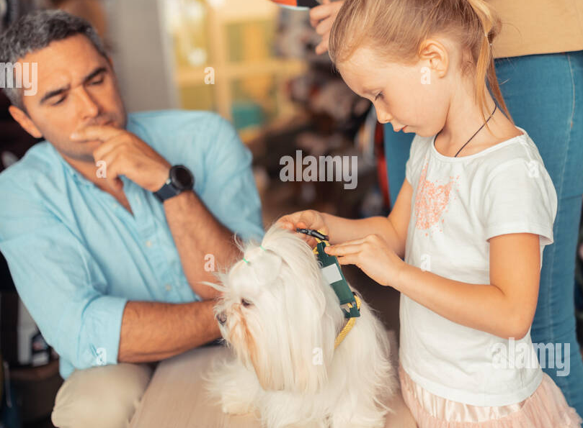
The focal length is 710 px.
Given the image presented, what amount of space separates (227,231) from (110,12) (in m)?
5.03

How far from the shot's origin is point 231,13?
7624 mm

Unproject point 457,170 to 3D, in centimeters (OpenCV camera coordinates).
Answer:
(31, -8, 132)

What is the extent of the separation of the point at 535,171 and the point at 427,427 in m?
0.54

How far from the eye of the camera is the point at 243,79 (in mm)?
7817

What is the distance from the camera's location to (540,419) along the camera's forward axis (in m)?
1.36

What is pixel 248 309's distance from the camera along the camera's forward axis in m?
1.30

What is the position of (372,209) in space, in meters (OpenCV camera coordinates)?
(0.53, -0.03, 4.59)

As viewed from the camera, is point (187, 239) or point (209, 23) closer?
point (187, 239)

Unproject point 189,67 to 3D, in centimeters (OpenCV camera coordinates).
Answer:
(-103, -149, 725)

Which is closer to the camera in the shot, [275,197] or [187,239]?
[187,239]

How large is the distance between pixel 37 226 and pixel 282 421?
909 millimetres

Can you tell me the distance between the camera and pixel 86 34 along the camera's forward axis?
6.64ft

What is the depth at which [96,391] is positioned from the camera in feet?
5.77

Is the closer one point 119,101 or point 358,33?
point 358,33

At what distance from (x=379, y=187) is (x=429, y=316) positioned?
10.1 feet

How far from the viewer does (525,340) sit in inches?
54.1

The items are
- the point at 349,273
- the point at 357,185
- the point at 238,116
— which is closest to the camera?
the point at 349,273

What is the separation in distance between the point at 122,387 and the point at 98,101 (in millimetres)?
768

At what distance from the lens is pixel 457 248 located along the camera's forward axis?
132cm

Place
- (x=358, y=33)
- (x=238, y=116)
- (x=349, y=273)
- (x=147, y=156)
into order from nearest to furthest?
(x=358, y=33), (x=349, y=273), (x=147, y=156), (x=238, y=116)

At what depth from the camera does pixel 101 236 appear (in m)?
2.00

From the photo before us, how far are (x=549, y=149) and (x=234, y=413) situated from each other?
2.86ft
